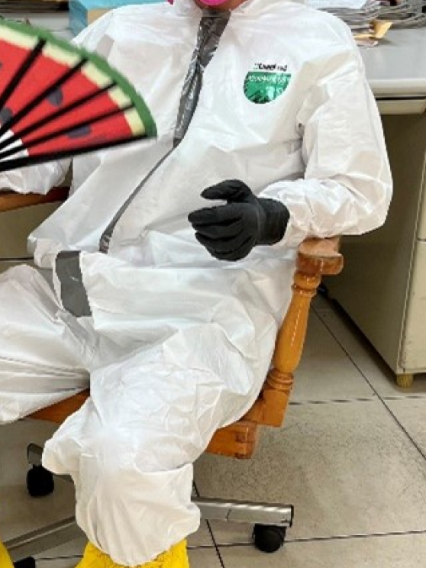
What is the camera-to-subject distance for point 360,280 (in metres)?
2.63

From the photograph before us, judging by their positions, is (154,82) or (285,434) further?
(285,434)

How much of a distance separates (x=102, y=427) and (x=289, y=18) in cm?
73

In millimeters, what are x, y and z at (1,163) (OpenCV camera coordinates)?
(-309, -175, 1437)

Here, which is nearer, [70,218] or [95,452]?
[95,452]

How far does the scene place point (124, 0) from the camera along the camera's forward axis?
223 cm

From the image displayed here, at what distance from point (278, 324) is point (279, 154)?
0.27 metres

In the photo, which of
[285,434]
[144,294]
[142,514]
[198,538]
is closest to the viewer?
[142,514]

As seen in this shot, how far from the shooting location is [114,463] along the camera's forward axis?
1.28m

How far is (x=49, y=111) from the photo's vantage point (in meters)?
1.32

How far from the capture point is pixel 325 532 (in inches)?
76.5

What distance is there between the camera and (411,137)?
7.41ft

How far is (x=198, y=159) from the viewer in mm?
1562

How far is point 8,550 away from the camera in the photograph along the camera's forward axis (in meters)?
1.71

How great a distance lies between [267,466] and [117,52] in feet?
3.15

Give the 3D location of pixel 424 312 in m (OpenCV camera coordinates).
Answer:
(0.48, 0.07, 2.35)

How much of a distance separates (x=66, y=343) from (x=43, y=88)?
16.7 inches

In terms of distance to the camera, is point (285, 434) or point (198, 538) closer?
point (198, 538)

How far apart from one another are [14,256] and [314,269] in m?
1.39

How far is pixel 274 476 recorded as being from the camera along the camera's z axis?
6.92 feet

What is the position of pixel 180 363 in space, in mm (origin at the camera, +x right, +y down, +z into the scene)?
(-48, 115, 1437)

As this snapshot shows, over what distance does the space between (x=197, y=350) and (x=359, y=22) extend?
1246 millimetres

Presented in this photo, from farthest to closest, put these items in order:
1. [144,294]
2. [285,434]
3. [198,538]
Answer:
1. [285,434]
2. [198,538]
3. [144,294]
